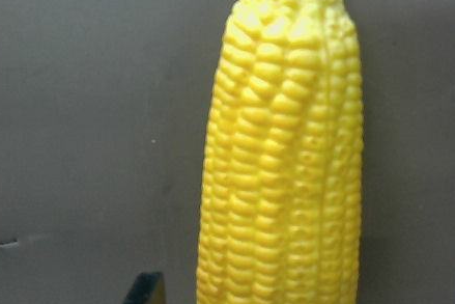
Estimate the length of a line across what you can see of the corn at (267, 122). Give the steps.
Real size ~ 4.2 cm
Edge pixels: (209, 120), (360, 126)
Size in the image = sqrt((360 - 209)**2 + (126 - 120)**2) = 151 px
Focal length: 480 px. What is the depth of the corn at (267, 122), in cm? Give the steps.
Depth = focal length * real size / size in the image = 480 * 4.2 / 151 = 13.4 cm
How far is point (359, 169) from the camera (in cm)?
13.6
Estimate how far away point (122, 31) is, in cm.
16.3
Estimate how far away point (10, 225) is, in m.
0.193
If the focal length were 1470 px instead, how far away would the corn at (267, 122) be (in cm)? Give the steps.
Depth = focal length * real size / size in the image = 1470 * 4.2 / 151 = 40.9 cm
